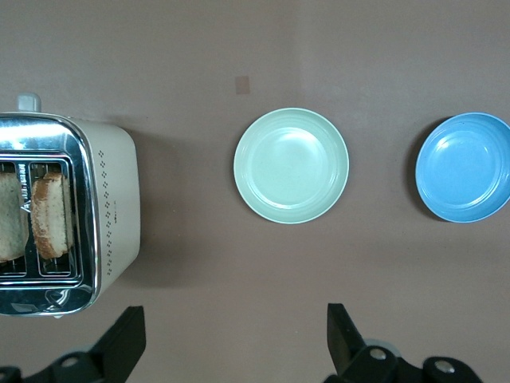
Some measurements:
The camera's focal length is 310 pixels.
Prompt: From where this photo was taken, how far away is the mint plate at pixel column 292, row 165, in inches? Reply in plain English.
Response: The mint plate at pixel column 292, row 165 is at a depth of 21.5 in.

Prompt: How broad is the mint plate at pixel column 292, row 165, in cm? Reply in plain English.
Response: Edge to edge, the mint plate at pixel column 292, row 165 spans 20.2 cm.

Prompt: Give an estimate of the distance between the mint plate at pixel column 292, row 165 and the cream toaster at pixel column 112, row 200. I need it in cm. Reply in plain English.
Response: Measured point to point, the mint plate at pixel column 292, row 165 and the cream toaster at pixel column 112, row 200 are 29.6 cm apart.

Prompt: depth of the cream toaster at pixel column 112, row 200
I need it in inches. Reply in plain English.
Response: In camera coordinates, the cream toaster at pixel column 112, row 200 has a depth of 16.5 in.

